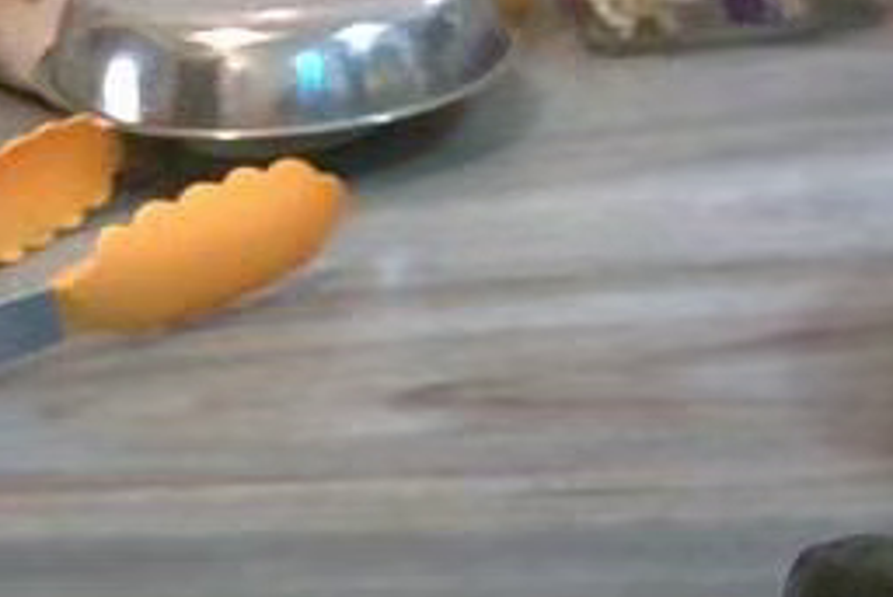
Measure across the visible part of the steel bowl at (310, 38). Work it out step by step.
Physical size ≈ 15.7 cm
Edges: (57, 38), (507, 38)
Size in the image = 507 − 57 = 450 px
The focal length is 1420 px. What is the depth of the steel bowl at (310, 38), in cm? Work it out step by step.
Depth = focal length × physical size / size in the image = 1420 × 15.7 / 450 = 49.5 cm
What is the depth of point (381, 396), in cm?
33.8
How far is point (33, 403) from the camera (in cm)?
35.7
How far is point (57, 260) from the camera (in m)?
0.439
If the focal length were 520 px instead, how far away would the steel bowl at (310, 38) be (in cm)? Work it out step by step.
Depth = focal length × physical size / size in the image = 520 × 15.7 / 450 = 18.1 cm
